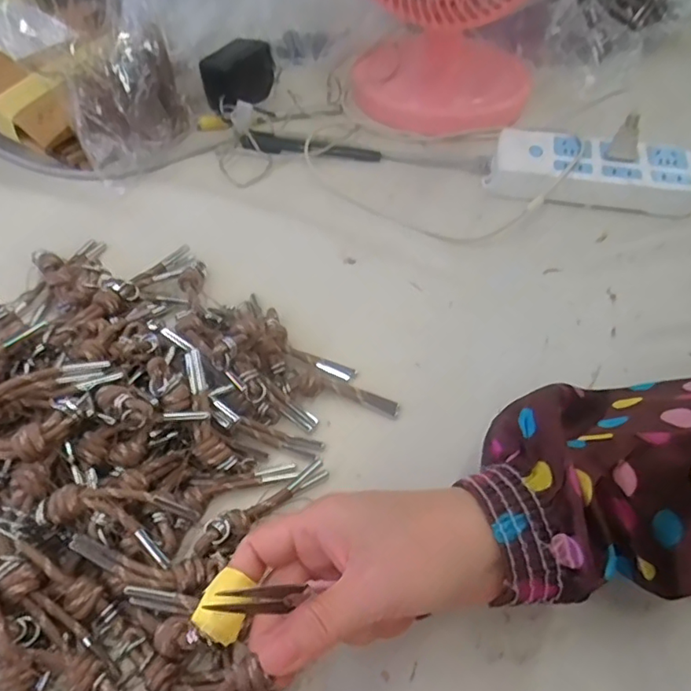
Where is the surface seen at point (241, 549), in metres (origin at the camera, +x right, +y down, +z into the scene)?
(-0.046, 0.093, 0.250)

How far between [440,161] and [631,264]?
0.203 m

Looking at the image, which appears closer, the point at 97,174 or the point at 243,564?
the point at 243,564

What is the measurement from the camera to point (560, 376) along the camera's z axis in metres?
0.371

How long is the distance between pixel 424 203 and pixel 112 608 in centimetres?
38.6

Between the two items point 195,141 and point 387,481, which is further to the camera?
point 195,141

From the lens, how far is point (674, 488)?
246mm

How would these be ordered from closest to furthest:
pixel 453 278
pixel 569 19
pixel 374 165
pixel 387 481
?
pixel 387 481, pixel 453 278, pixel 374 165, pixel 569 19

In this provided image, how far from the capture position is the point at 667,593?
24.0 cm

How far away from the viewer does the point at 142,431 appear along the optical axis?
309mm

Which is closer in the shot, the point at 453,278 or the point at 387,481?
the point at 387,481

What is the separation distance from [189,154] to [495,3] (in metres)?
0.308

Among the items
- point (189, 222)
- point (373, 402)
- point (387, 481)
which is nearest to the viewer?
point (387, 481)

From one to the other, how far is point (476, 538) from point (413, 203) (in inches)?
13.68

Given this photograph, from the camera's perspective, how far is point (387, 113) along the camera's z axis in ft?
1.953

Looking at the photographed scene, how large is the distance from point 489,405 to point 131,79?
1.366 feet

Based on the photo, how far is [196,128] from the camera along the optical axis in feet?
1.903

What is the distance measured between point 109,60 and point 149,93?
0.129ft

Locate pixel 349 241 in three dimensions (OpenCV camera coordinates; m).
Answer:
(0.004, -0.085, 0.463)

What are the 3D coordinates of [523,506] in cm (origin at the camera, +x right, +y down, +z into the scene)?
(7.5, 6.8, 22.4)

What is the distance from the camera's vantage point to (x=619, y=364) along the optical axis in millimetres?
375

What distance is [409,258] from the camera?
0.449 metres

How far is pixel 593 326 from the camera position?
39.5 cm
